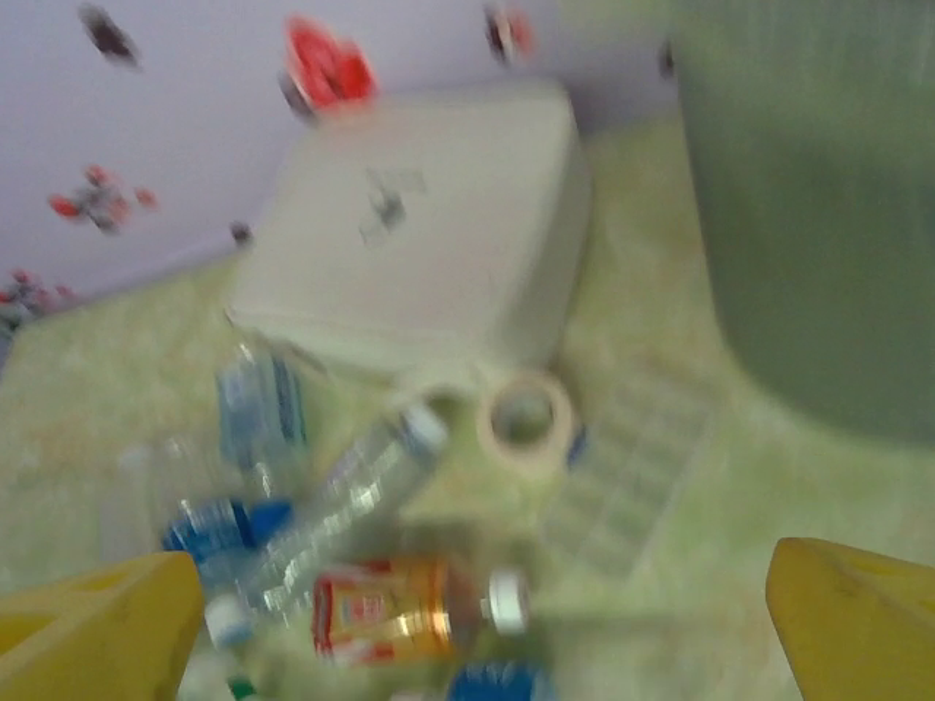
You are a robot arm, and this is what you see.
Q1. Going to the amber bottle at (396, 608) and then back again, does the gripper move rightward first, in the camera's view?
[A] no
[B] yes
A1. A

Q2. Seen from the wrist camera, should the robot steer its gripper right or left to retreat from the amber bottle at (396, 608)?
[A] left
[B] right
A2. B

